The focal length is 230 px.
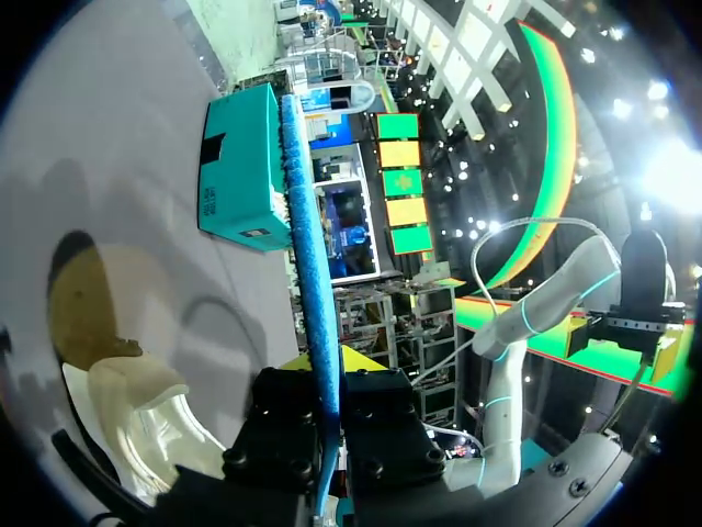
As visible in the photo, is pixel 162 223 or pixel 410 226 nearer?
pixel 162 223

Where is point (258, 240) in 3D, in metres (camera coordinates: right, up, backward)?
(-0.200, 0.051, -0.521)

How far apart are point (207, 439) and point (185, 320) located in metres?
0.191

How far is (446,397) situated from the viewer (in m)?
2.221

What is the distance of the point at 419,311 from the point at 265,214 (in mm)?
2233

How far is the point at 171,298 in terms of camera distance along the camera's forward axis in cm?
25.1

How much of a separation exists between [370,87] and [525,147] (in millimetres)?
4165

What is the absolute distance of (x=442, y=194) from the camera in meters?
6.494

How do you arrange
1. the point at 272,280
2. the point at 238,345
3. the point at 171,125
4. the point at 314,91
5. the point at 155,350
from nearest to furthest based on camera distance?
the point at 155,350
the point at 171,125
the point at 238,345
the point at 272,280
the point at 314,91

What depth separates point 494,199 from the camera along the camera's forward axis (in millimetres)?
4700

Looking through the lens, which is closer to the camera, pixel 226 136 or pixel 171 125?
pixel 171 125

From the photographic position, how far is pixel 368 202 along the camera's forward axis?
6.456 metres

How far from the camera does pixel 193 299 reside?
304 mm

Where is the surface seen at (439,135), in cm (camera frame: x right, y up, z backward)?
(294.5, 389.2, -590.7)

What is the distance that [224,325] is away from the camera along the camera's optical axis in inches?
15.18

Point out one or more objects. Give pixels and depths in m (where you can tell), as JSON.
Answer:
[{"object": "sneaker", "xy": [137, 406]}, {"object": "insole", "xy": [307, 253], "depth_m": 0.057}]

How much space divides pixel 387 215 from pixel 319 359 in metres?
6.980

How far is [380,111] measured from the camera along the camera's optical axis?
622.4 cm
